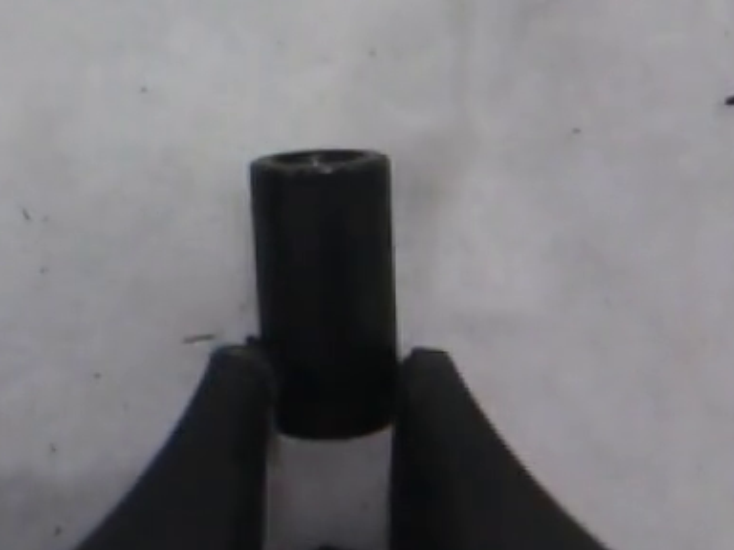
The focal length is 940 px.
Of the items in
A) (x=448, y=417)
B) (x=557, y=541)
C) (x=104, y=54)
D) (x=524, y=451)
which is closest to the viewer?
(x=557, y=541)

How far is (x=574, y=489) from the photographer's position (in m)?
0.150

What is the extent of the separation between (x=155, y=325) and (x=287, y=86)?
0.126ft

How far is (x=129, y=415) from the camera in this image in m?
0.136

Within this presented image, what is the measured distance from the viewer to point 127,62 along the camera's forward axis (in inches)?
4.88

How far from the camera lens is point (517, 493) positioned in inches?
3.31

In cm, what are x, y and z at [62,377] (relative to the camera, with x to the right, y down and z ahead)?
(-4.3, 1.4, 13.3)

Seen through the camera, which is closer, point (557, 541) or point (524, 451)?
point (557, 541)

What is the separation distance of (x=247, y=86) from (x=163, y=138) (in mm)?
14

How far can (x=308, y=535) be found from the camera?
0.470 feet

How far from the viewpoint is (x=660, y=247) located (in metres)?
0.143

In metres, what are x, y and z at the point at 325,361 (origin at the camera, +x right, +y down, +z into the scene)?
(-0.005, 0.010, 0.114)

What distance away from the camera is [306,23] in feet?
0.415

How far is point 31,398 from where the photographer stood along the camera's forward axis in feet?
0.436

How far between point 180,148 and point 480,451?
6.2 centimetres

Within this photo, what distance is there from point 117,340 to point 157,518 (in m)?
0.058

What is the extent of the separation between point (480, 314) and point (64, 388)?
0.061m

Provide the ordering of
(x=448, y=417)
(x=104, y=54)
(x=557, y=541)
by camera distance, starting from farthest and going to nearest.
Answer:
(x=104, y=54) → (x=448, y=417) → (x=557, y=541)

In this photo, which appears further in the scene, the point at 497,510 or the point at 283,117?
the point at 283,117

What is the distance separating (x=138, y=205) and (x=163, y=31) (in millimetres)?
24

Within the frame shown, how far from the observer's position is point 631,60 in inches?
5.34

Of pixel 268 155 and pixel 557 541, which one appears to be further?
pixel 268 155

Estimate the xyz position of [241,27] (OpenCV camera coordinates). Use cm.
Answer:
(-1.7, -3.4, 12.5)
